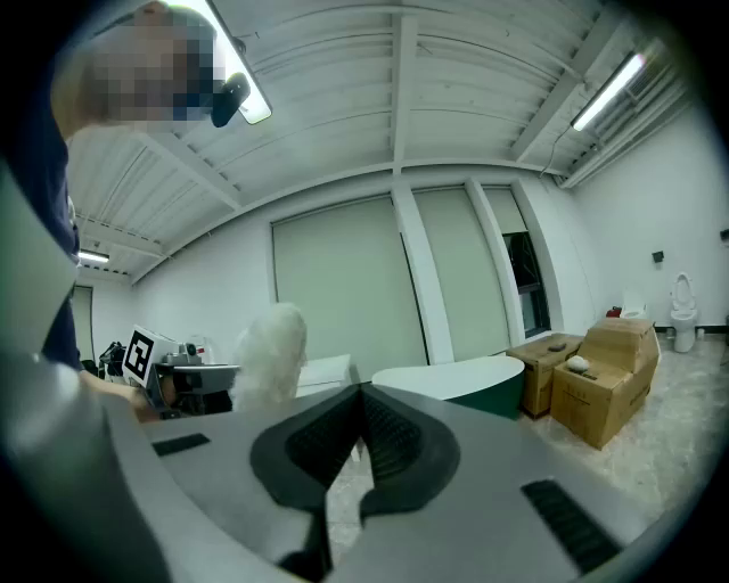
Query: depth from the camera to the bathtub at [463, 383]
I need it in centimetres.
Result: Close to 114.3 centimetres.
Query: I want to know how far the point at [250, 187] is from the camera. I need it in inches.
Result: 60.5 inches or so.
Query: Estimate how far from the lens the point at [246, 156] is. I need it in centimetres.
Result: Maybe 116.5 centimetres.
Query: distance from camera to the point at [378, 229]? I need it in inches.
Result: Somewhere near 72.2 inches.
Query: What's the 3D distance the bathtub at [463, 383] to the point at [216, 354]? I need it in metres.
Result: I'd say 2.591 metres.
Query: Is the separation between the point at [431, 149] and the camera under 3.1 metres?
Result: yes
